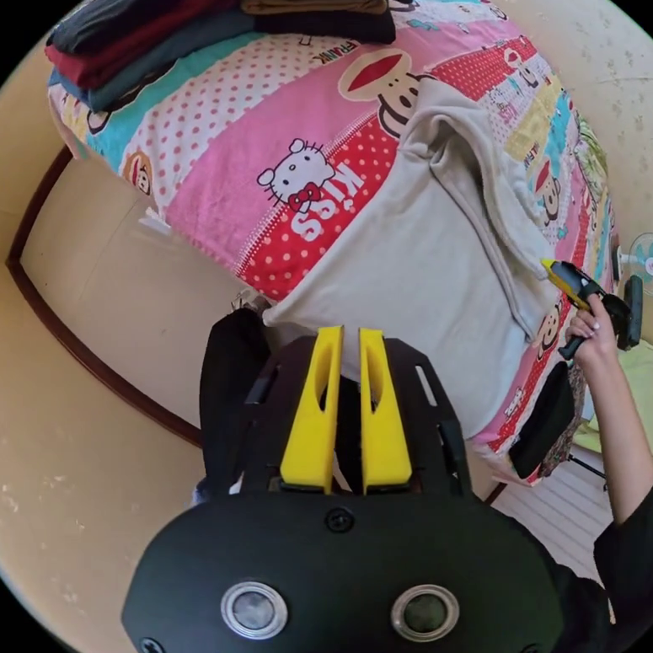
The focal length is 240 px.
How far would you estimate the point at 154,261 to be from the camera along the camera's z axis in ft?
2.242

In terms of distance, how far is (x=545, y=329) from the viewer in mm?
428

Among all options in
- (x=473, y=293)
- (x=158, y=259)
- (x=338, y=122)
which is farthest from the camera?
(x=158, y=259)

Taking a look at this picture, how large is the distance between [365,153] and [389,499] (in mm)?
313

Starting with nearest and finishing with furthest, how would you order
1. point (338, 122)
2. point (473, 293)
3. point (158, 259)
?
point (338, 122)
point (473, 293)
point (158, 259)

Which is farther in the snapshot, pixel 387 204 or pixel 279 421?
pixel 387 204

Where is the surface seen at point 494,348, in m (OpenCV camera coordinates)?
(0.294, 0.037, 0.350)

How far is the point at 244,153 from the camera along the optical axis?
202 millimetres

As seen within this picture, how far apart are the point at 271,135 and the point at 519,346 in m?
0.530

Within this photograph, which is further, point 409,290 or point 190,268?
point 190,268

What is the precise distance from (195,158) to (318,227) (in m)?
0.154

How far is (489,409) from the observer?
365 mm

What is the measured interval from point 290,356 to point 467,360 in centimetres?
32.8

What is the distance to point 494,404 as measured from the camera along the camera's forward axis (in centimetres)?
36.6

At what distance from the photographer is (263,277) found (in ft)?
0.834

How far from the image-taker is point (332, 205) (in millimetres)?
235

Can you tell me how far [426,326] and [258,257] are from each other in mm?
222

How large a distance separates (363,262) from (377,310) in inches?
2.27

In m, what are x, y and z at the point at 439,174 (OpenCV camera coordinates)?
(0.144, -0.204, 0.255)

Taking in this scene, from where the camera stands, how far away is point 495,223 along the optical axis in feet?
0.921

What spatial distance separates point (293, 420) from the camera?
7.6cm

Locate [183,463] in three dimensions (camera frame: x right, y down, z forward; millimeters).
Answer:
(-527, 479, 683)

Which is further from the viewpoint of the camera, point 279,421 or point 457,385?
point 457,385
